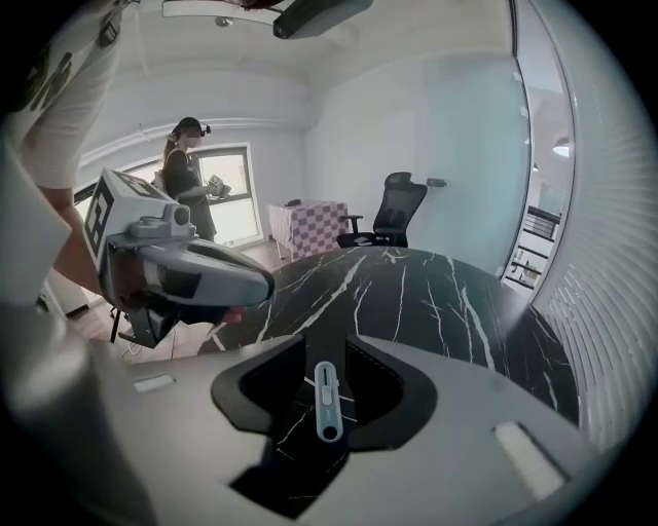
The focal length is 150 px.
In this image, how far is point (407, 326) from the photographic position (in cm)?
26.0

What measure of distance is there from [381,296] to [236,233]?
10.710 ft

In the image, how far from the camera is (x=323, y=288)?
0.39 metres

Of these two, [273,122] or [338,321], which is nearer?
[338,321]

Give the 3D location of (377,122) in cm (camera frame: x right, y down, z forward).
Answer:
(59.1, -171.7, 152.1)

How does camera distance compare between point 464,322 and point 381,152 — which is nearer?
point 464,322

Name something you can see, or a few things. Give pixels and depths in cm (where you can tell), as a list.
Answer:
- checked cloth (307, 222): 147.4 cm
- person (190, 191)
- office chair (396, 211): 148.4 cm
- knife (327, 401)

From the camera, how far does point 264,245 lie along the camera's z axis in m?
2.99

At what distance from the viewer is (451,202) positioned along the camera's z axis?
1273 millimetres

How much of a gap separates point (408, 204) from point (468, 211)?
0.62 metres

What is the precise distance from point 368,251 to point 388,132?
1835 mm

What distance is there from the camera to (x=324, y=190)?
2.71 m

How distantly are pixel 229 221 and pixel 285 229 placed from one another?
1.95 m

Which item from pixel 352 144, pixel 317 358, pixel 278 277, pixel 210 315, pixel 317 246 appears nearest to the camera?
pixel 210 315

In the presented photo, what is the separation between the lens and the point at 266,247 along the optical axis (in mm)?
2900

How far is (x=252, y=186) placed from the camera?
8.464 feet

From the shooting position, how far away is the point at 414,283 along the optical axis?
374mm

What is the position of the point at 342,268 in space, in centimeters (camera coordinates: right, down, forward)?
(3.7, 2.7, 46.9)
